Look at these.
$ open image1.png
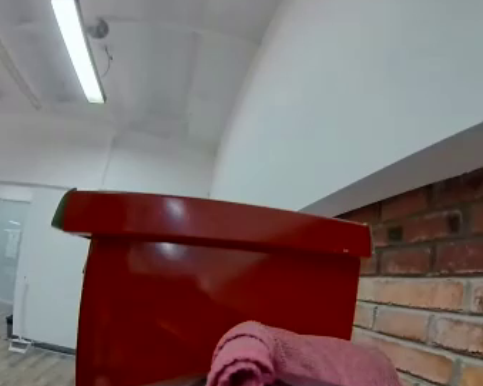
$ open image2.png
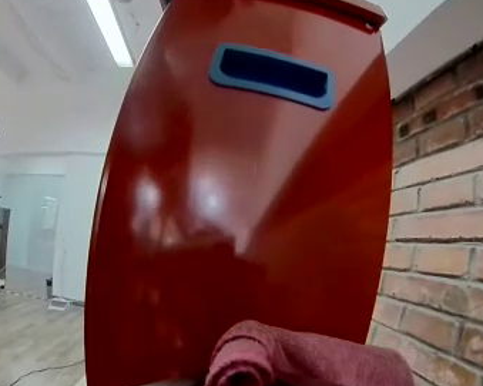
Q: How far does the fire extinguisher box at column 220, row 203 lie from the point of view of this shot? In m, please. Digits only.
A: 0.117
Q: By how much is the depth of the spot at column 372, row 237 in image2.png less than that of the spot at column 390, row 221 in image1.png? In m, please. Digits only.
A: 0.270
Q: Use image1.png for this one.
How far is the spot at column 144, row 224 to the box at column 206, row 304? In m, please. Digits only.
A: 0.054
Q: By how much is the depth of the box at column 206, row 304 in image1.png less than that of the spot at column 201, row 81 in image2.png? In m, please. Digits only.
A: 0.027
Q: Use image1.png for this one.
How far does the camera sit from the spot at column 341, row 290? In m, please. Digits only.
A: 0.127
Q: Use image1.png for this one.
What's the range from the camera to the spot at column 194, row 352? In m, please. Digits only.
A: 0.094
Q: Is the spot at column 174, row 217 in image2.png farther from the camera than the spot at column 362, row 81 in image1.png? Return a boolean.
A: false
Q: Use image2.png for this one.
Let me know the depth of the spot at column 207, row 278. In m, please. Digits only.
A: 0.107
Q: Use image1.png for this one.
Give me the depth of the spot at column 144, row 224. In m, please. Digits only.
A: 0.105
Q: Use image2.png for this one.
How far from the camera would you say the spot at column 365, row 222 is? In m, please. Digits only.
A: 0.123
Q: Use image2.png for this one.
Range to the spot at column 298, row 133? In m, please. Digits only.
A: 0.130
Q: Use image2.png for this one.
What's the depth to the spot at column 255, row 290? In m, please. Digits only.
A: 0.108
